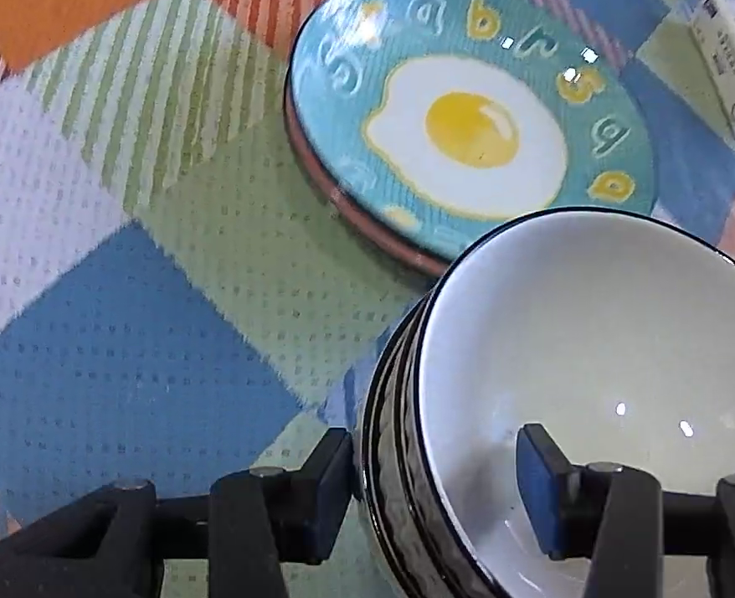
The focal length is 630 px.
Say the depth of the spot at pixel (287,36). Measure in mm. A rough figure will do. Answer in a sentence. In camera coordinates, the spot at pixel (287,36) has a depth of 341 mm.
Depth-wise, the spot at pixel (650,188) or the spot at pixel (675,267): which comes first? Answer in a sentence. In this photo, of the spot at pixel (650,188) and the spot at pixel (675,267), the one closer to the camera is the spot at pixel (675,267).
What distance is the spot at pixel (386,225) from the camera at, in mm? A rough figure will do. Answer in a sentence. The z-distance from the camera to the spot at pixel (386,225) is 251 mm.
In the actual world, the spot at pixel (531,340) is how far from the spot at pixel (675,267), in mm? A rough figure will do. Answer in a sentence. Going straight from the spot at pixel (531,340) to the spot at pixel (675,267) covers 46 mm.
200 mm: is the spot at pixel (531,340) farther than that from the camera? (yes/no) No.
